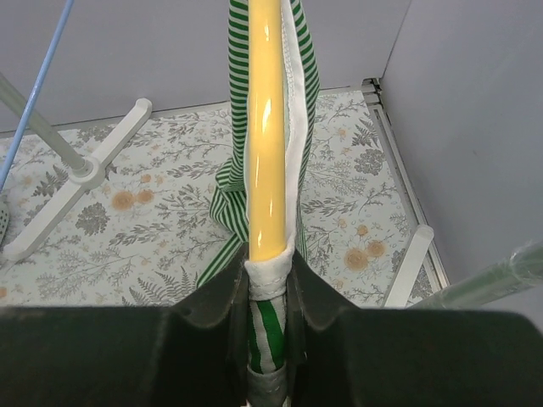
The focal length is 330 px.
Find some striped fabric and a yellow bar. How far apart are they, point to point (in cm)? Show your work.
Striped fabric: at (266, 320), depth ≈ 10.5 cm
Yellow bar: at (266, 108), depth ≈ 10.6 cm
Offset in the image plane ≈ 6.7 cm
Depth offset = 10.6 − 10.5 = 0.1 cm
Straight-line distance = √(offset in the image plane² + depth offset²) = √(6.7² + 0.1²) = 6.7 cm
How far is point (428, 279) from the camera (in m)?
0.555
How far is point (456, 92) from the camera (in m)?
0.498
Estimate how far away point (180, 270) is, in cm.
55.3
